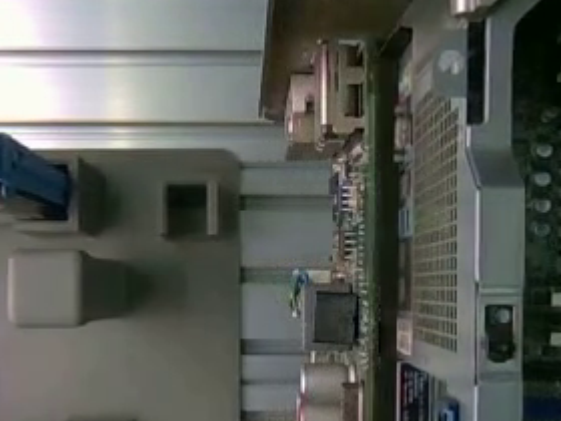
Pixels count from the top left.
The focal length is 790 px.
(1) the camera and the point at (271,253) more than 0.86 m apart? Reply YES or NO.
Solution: NO.
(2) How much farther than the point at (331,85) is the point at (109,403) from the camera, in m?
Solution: 0.285 m.
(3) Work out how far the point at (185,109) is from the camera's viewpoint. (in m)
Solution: 0.447 m.
